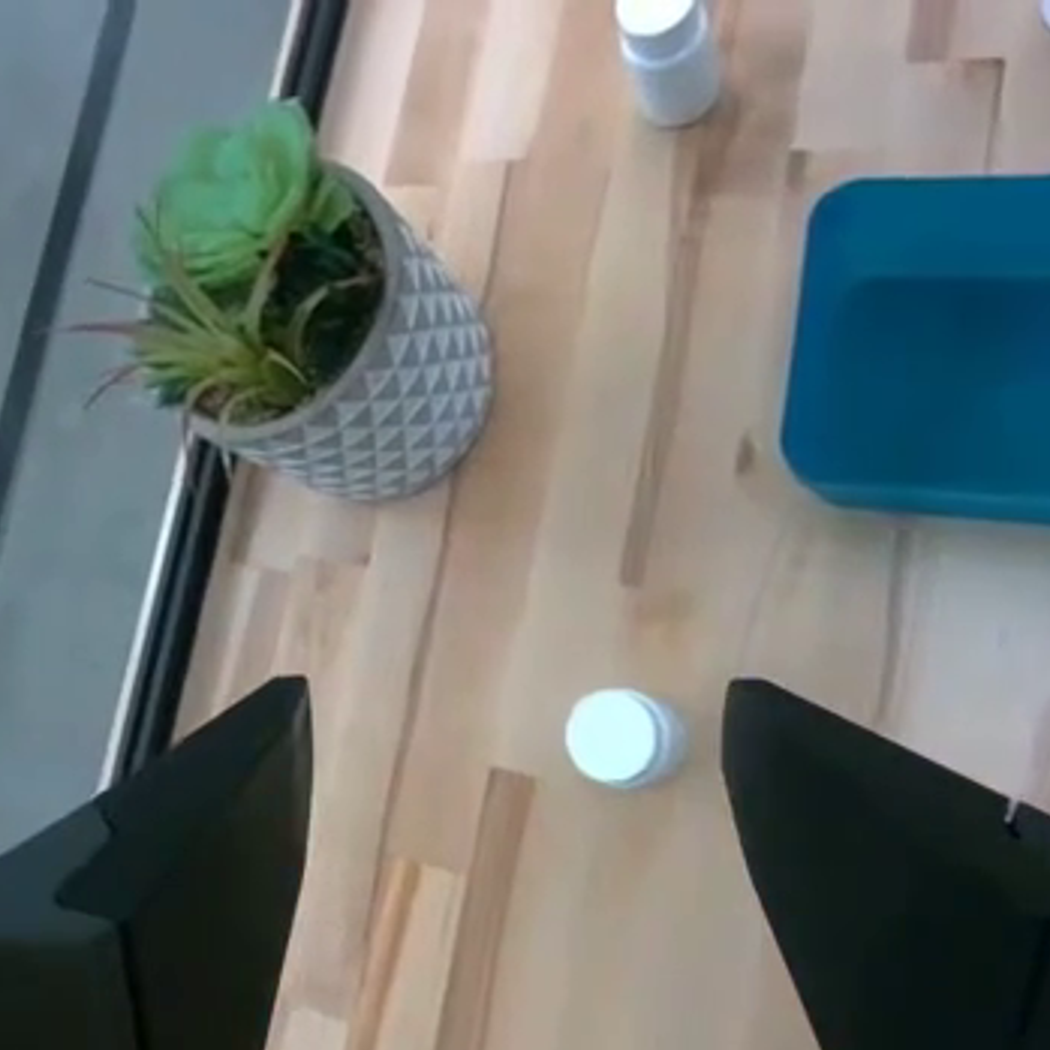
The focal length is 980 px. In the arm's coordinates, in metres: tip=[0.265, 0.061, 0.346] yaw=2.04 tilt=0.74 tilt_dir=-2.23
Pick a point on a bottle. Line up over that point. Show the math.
Bottle: pixel (669, 76)
Where the gripper would land: (753, 820)
Offset right in the image ≈ 0.001 m
Offset up in the image ≈ 0.339 m
Image right, in the arm's axes = (cos(yaw), sin(yaw)) = (cos(2.04), sin(2.04)) = (-0.452, 0.892)
Image up, in the arm's axes = (-sin(yaw), cos(yaw)) = (-0.892, -0.452)
Move = offset right × image right + offset up × image up = 0.001 × (-0.452, 0.892) + 0.339 × (-0.892, -0.452) = (-0.303, -0.152) m
New position = tip + move = (0.265, 0.061) + (-0.303, -0.152) = (-0.038, -0.091) m
Length of the move = √((-0.303)² + (-0.152)²) = 0.339 m
Lined up to begin with (within 0.02 m)? 0.339 ≥ 0.02, so no
